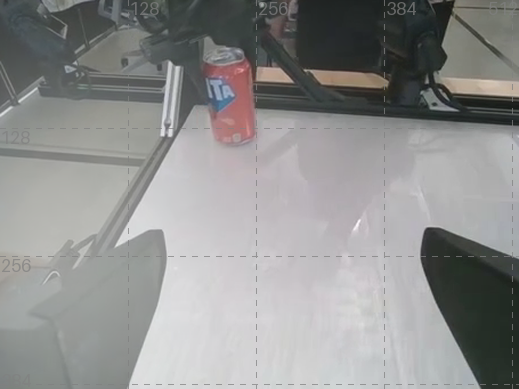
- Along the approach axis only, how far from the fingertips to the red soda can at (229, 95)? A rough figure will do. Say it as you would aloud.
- Forty centimetres
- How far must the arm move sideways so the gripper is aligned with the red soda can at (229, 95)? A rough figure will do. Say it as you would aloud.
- Left by five centimetres
